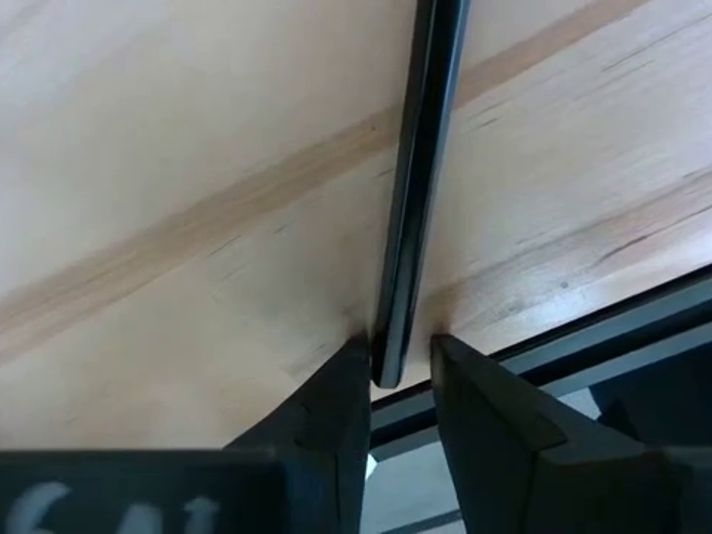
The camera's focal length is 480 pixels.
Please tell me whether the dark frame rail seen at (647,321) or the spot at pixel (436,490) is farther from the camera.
the spot at pixel (436,490)
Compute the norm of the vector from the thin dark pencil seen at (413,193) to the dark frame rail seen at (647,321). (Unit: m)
about 0.053 m
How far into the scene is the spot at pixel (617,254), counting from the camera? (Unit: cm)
about 8.4 cm
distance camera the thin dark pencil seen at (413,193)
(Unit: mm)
about 75 mm
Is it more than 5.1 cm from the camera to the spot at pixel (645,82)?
yes
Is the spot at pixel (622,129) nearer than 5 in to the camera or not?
yes
